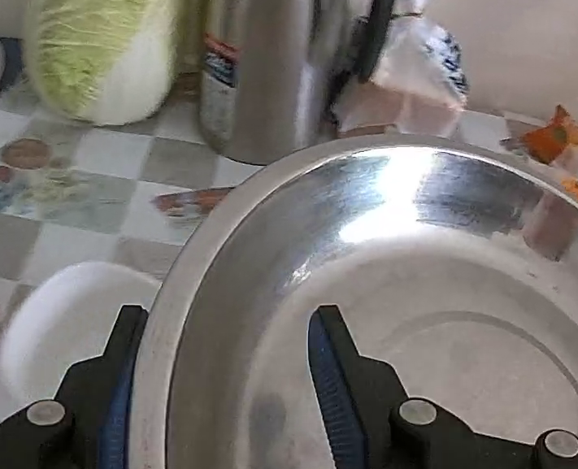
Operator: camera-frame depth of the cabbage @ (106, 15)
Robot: About 33.8cm.
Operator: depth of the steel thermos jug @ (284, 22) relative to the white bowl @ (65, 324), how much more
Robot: About 6.3cm.
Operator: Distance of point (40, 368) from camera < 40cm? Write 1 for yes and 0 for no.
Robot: 1
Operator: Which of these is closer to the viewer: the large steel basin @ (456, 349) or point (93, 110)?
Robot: The large steel basin @ (456, 349).
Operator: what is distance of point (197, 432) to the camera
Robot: About 12.2cm.
